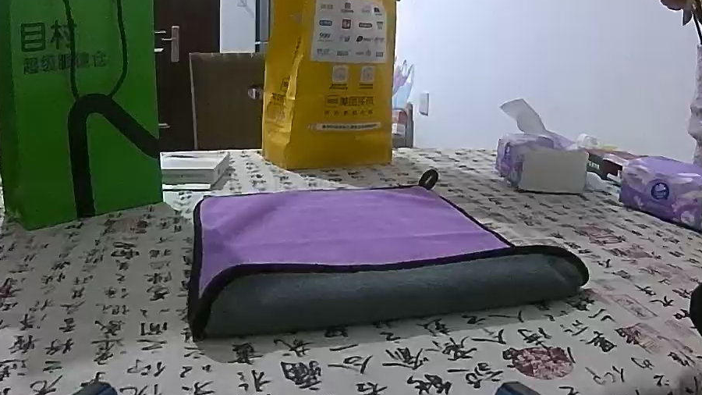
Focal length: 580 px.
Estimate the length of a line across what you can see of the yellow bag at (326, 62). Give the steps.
Physical size ≈ 19.4 cm
Opposite edges: (267, 61), (392, 65)
Apparent size = √((392 − 267)² + (65 − 61)²) = 125 px
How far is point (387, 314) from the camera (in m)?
0.388
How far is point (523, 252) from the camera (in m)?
0.429
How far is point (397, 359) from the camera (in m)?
0.342
